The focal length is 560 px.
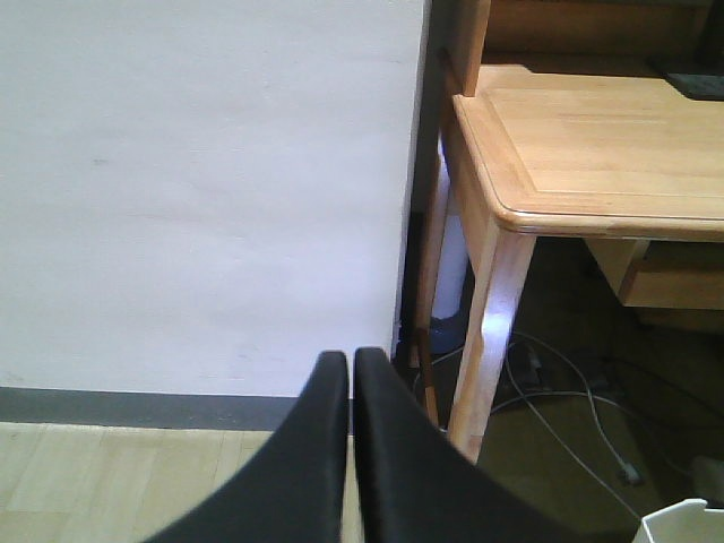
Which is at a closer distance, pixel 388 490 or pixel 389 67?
pixel 388 490

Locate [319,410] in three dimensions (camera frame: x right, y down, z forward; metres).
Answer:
(-0.005, 0.026, 0.090)

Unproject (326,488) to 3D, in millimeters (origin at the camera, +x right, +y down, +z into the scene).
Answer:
(-3, 30, 69)

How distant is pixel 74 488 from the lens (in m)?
1.090

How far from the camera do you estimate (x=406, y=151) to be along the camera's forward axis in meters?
0.823

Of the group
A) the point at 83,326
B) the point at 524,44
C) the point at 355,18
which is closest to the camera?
the point at 355,18

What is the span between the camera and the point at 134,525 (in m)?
1.032

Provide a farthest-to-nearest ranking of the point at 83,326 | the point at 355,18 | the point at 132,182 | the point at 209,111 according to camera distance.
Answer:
the point at 83,326
the point at 132,182
the point at 209,111
the point at 355,18

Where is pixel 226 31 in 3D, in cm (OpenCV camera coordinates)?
(-15.9, -28.0, 73.1)

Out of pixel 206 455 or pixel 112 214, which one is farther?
pixel 206 455

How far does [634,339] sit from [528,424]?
0.441 m

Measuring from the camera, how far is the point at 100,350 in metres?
1.090

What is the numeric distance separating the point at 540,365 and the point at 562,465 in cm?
25.9

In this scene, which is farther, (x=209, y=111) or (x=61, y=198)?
(x=61, y=198)

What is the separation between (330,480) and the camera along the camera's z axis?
7.2 centimetres

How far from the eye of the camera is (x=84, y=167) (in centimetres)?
85.6

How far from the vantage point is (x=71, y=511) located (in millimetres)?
1050

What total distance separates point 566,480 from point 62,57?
1177 mm

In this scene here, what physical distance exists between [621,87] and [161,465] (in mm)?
1067

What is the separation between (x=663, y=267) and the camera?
0.581 meters

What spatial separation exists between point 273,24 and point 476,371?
1.675 ft

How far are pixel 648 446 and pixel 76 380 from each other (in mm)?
1217

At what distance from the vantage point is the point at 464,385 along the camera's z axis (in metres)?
0.725
